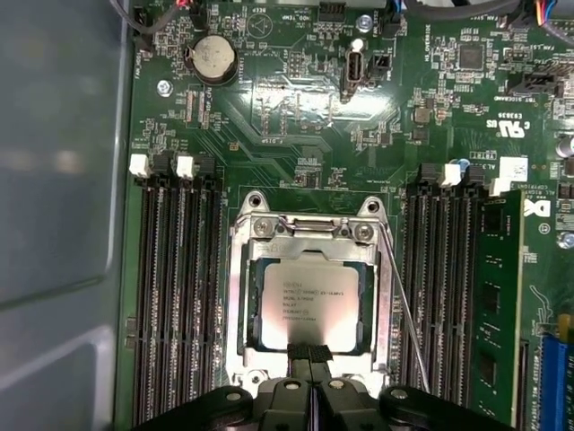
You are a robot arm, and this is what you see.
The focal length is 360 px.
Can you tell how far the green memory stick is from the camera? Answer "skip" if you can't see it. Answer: 14.5cm.
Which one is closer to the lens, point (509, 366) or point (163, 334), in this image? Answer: Point (509, 366).
